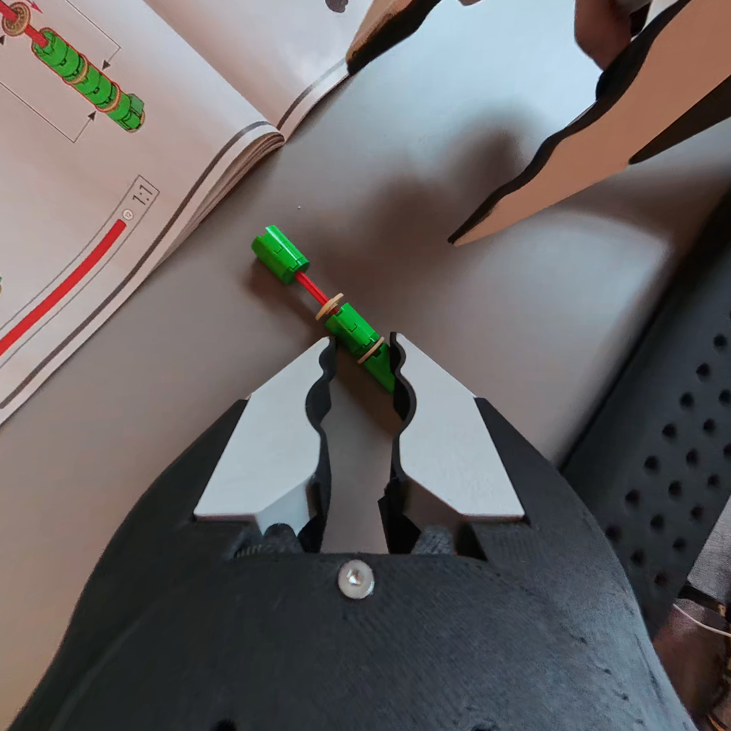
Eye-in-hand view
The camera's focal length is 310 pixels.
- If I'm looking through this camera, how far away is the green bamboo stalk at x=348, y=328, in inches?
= 5.6
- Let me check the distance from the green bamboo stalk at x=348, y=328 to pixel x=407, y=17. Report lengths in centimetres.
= 11.0
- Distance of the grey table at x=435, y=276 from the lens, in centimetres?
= 16.8
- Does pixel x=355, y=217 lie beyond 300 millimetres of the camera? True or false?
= False.
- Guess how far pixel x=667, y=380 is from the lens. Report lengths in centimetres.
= 17.1
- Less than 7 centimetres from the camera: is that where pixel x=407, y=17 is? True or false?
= False.
